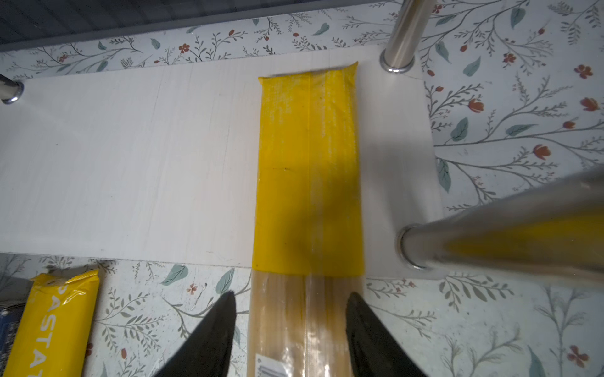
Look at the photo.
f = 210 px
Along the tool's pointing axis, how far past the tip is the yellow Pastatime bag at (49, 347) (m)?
0.055
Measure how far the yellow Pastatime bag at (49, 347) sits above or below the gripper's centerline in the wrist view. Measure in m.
0.140 down
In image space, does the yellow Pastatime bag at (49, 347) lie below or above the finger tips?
below
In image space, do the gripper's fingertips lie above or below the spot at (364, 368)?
above
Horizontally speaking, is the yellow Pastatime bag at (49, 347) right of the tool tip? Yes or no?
no
